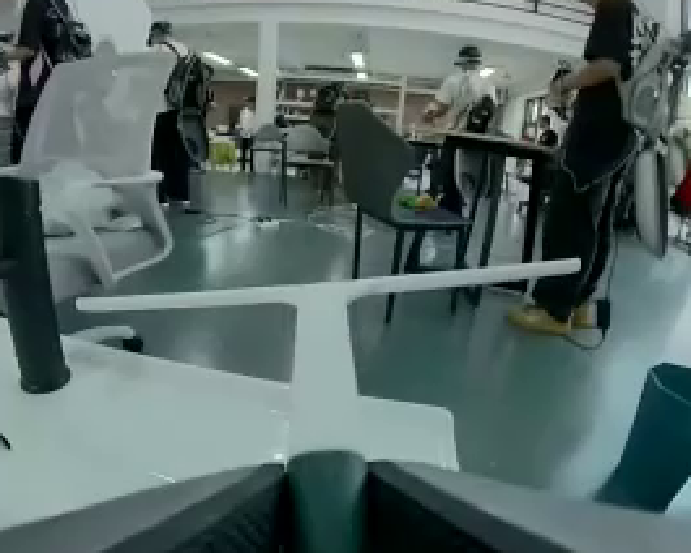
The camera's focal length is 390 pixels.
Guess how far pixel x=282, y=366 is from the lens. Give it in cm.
115.9 cm, roughly.
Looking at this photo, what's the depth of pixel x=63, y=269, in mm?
Close to 615 mm.
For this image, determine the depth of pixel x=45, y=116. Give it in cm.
That's 84.9 cm.
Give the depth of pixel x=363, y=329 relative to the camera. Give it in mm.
Estimated at 1448 mm.
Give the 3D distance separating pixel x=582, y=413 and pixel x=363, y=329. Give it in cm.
My estimate is 78.6 cm.
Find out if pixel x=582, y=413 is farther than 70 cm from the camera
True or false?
True.
